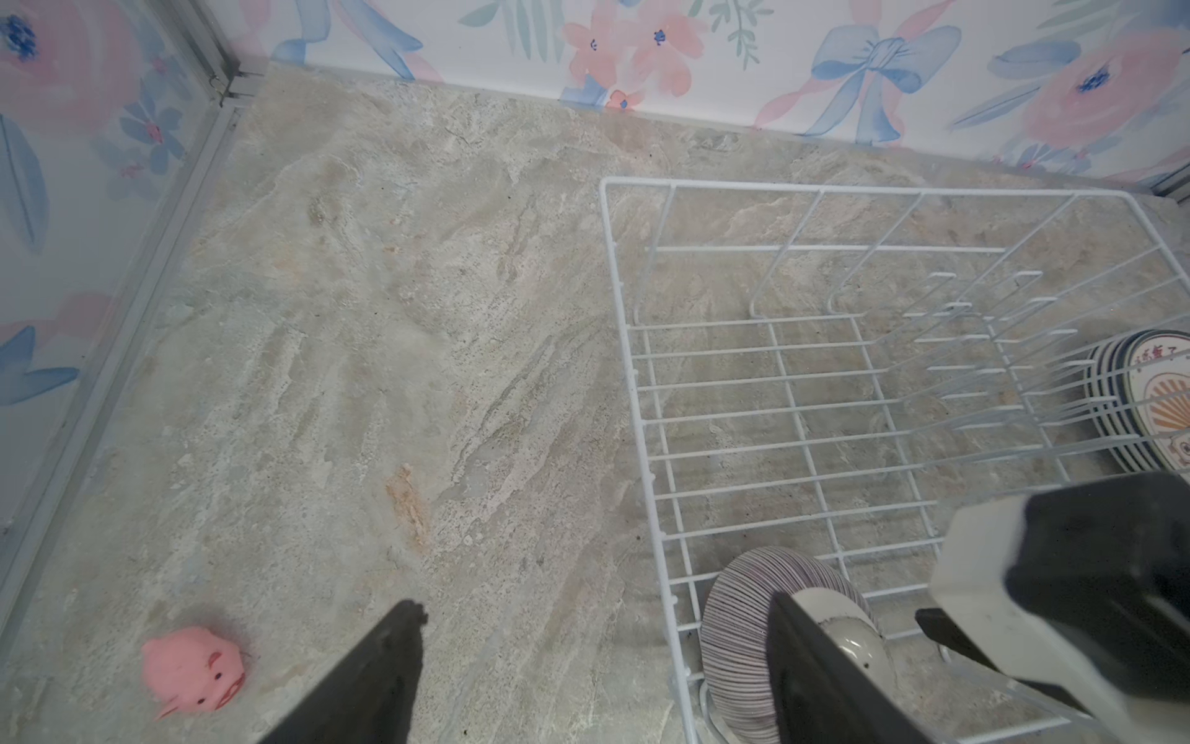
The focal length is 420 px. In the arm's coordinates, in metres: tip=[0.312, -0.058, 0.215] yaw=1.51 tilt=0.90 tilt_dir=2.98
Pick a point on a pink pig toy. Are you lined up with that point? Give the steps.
Pink pig toy: at (193, 669)
Going straight down, the gripper lands at: (542, 597)
Offset right in the image ≈ -0.184 m
Offset up in the image ≈ -0.029 m
Image right, in the arm's axes = (cos(yaw), sin(yaw)) = (cos(1.51), sin(1.51)) = (0.061, 0.998)
Image up, in the arm's axes = (-sin(yaw), cos(yaw)) = (-0.998, 0.061)
Move = offset right × image right + offset up × image up = -0.184 × (0.061, 0.998) + (-0.029) × (-0.998, 0.061) = (0.018, -0.185) m
Goal = tip + move = (0.312, -0.058) + (0.018, -0.185) = (0.330, -0.243) m
Length of the move = √(0.018² + (-0.185)²) = 0.186 m
Lined up (within 0.02 m)? 0.186 ≥ 0.02, so no
